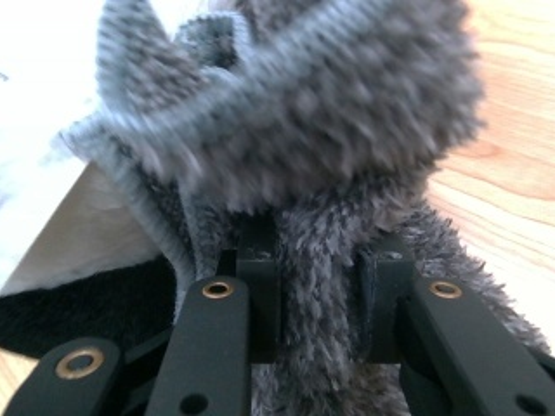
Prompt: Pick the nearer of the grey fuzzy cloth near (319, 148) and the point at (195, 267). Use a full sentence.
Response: Looking at the grey fuzzy cloth near (319, 148) and the point at (195, 267), the camera sits closer to the grey fuzzy cloth near (319, 148).

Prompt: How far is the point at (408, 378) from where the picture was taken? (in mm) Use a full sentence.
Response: The point at (408, 378) has a depth from the camera of 68 millimetres.

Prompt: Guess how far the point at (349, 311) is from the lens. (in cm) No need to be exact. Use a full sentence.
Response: In camera coordinates, the point at (349, 311) has a depth of 8 centimetres.

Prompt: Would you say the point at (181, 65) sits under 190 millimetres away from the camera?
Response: Yes

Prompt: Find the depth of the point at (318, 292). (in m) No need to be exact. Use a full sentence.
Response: From the lens, the point at (318, 292) is about 0.08 metres away.

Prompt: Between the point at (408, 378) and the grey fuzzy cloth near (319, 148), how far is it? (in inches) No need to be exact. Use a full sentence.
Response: The direct distance between the grey fuzzy cloth near (319, 148) and the point at (408, 378) works out to 2 inches.

